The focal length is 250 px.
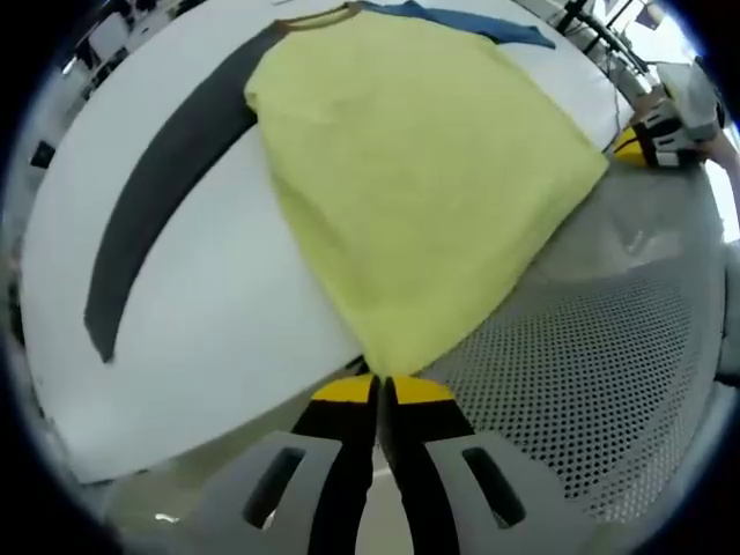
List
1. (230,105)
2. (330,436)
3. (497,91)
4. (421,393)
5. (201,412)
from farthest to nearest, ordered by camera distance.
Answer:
(497,91)
(230,105)
(201,412)
(421,393)
(330,436)

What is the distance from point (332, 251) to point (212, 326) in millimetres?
104

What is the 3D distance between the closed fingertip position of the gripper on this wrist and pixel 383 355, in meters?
0.016

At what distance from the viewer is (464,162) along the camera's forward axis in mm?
163

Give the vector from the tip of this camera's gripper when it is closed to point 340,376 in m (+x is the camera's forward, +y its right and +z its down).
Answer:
(0.021, -0.022, 0.017)

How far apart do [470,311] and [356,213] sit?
0.099 m

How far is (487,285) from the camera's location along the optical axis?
15.8cm

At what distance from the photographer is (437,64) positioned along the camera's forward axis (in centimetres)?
18.7

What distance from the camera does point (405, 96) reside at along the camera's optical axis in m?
0.173

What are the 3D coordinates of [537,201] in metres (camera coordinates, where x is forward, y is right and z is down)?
(0.173, 0.134, -0.059)

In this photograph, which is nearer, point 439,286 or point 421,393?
point 421,393

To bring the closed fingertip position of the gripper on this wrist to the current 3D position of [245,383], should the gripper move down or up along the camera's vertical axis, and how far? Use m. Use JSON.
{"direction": "down", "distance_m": 0.028}

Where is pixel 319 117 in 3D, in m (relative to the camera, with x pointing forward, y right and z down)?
(0.160, -0.046, -0.119)

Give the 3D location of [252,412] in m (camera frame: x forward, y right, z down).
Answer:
(0.136, -0.090, 0.100)

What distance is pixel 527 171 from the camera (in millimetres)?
175

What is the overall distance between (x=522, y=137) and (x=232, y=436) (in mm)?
357

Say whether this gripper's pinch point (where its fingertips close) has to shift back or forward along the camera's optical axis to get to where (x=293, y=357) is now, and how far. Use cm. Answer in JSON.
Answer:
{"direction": "forward", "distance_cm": 2.0}

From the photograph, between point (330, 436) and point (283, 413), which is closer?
point (330, 436)

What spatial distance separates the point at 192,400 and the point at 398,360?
0.168 metres

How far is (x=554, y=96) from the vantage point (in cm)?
20.9

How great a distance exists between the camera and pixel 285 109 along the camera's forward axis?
0.516ft

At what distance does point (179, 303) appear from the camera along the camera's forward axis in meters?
0.142

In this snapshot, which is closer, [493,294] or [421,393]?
[421,393]

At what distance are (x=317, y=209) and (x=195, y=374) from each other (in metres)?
0.155

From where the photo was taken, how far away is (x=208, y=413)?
13.1cm

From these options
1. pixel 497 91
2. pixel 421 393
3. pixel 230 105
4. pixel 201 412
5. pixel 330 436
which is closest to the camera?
pixel 330 436

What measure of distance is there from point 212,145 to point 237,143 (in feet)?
0.095
